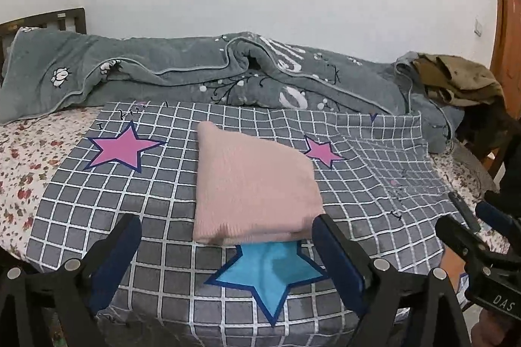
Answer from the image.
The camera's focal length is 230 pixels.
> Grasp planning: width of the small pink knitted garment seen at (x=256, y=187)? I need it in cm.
It's about 19.5 cm across.
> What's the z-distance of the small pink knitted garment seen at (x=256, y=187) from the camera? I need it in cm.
34.2 cm.
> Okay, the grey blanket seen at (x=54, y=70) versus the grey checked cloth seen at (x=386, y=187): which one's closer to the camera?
That would be the grey checked cloth.
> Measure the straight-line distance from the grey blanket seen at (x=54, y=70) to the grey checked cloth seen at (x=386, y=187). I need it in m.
Roughly 1.001 m.
